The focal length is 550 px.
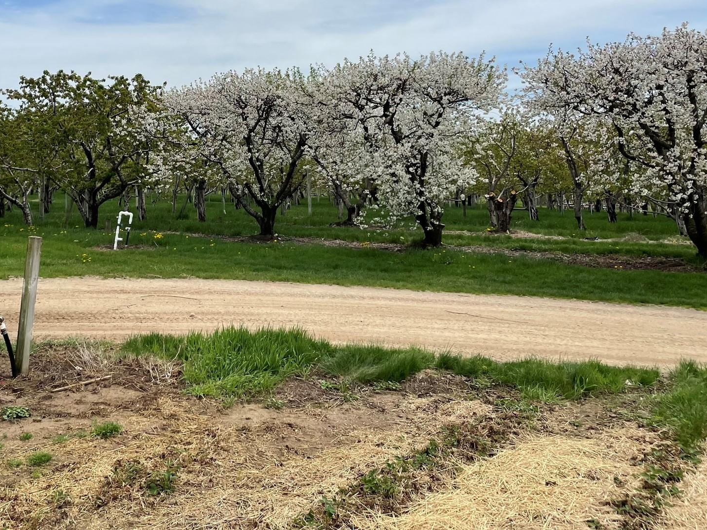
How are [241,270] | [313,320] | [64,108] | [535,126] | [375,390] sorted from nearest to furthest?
1. [375,390]
2. [313,320]
3. [241,270]
4. [64,108]
5. [535,126]

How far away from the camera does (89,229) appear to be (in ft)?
68.4

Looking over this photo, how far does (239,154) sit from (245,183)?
1.12 m

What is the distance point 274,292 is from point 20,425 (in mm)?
6658

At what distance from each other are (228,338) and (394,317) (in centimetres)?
366

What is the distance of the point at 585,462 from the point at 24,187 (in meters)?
28.1

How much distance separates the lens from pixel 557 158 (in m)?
33.9

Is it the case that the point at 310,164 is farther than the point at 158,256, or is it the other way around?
the point at 310,164

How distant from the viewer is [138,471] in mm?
3521

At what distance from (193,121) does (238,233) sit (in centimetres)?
469

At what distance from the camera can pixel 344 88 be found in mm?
17045

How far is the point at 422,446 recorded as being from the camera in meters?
4.05

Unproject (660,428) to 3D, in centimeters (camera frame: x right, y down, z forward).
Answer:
(249, 133, 447)

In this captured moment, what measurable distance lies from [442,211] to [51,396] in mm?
14210

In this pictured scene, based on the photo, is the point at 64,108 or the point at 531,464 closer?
the point at 531,464

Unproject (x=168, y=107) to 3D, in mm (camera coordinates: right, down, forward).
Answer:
(-7440, -6316, 21795)

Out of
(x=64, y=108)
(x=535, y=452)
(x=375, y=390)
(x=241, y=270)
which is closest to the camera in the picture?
(x=535, y=452)

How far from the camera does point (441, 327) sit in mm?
8441

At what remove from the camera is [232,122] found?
19.8 metres

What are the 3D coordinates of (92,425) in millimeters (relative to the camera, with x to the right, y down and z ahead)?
(-2009, 1236, 4165)

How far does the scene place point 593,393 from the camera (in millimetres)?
5363

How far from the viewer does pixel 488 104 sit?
687 inches

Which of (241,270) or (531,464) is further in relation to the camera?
(241,270)
